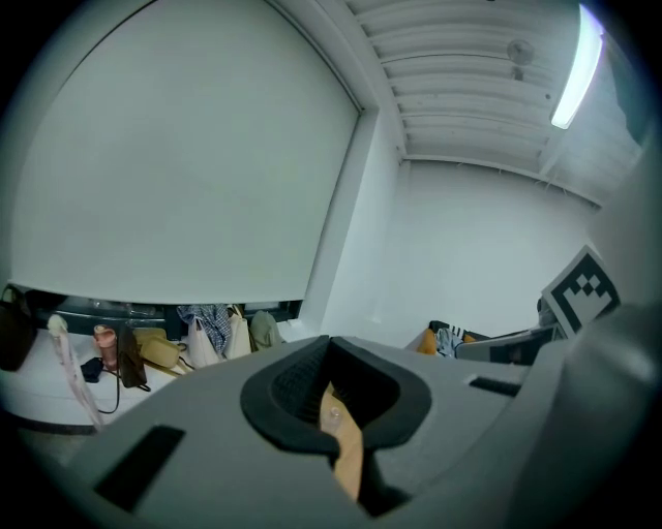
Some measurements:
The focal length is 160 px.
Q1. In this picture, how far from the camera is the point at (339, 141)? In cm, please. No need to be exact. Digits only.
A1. 115

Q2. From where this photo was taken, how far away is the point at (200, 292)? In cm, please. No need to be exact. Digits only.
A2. 61

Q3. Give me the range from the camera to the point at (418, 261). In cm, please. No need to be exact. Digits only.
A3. 182

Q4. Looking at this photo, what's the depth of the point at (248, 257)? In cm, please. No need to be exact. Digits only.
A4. 80

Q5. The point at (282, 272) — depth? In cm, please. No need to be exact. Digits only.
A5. 102

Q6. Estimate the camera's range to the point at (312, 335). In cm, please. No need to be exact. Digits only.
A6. 117

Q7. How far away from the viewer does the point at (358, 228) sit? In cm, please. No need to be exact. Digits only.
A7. 130

